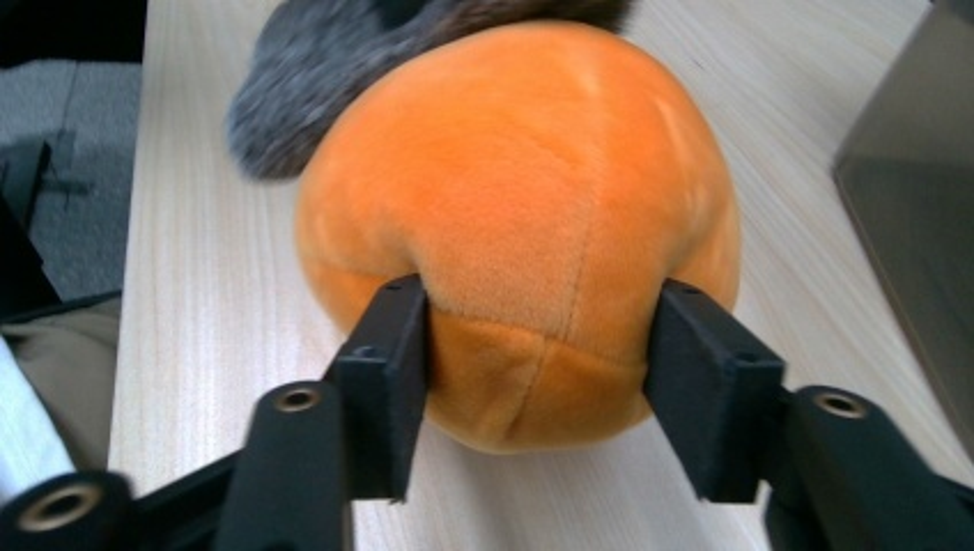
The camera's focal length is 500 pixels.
<question>So to get the orange plush ball to the grey cloth seen at (329,49), are we moving it closer to the camera or farther from the camera?</question>
<answer>Farther</answer>
<question>The grey cloth seen at (329,49) is where the orange plush ball has to end up. Which way does it move, left or right?</question>
<answer>Left</answer>
<question>In terms of width, is the orange plush ball larger than 0.04m? (yes/no)</question>
<answer>Yes</answer>
<question>To reach the grey cloth seen at (329,49), which vertical direction in the picture must the orange plush ball travel?</question>
<answer>Up</answer>
